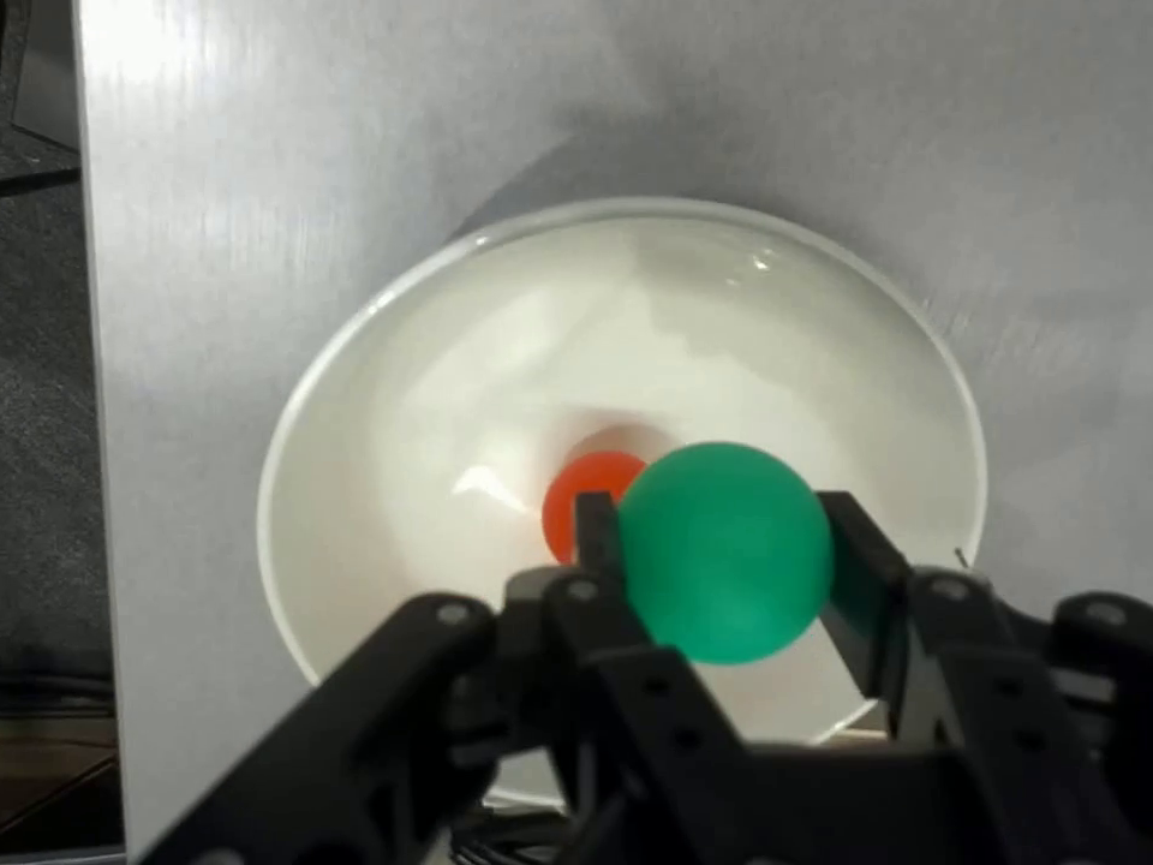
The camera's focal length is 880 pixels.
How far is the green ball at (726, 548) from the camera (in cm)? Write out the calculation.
Actual span ≈ 4.0 cm
Opposite edges: (716, 442), (737, 663)
Apparent span = √((737 − 716)² + (663 − 442)²) = 222 px
Distance = focal length × actual span / apparent span = 880 × 4.0 / 222 = 15.9 cm
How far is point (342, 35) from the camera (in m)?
0.22
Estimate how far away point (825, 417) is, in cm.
25.4
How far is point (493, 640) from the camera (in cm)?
12.0
